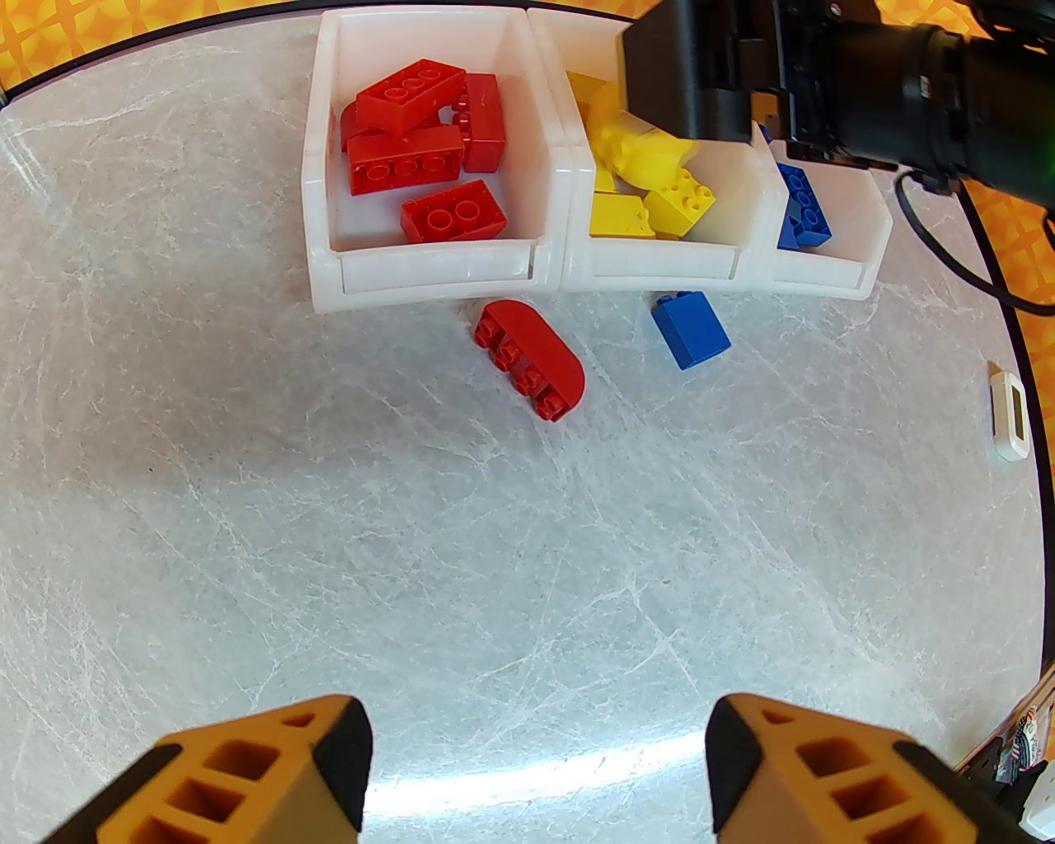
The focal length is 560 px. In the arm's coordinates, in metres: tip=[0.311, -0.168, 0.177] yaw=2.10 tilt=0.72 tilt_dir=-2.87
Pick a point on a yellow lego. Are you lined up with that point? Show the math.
Yellow lego: at (638, 149)
Where the gripper would land if lowered straight down: (419, 614)
Offset right in the image ≈ 0.100 m
Offset up in the image ≈ 0.239 m
Image right, in the arm's axes = (cos(yaw), sin(yaw)) = (cos(2.10), sin(2.10)) = (-0.505, 0.863)
Image up, in the arm's axes = (-sin(yaw), cos(yaw)) = (-0.863, -0.505)
Move = offset right × image right + offset up × image up = 0.100 × (-0.505, 0.863) + 0.239 × (-0.863, -0.505) = (-0.257, -0.034) m
Goal = tip + move = (0.311, -0.168) + (-0.257, -0.034) = (0.054, -0.202) m
Length of the move = √((-0.257)² + (-0.034)²) = 0.259 m
Lined up (within 0.02 m)? 0.259 ≥ 0.02, so no
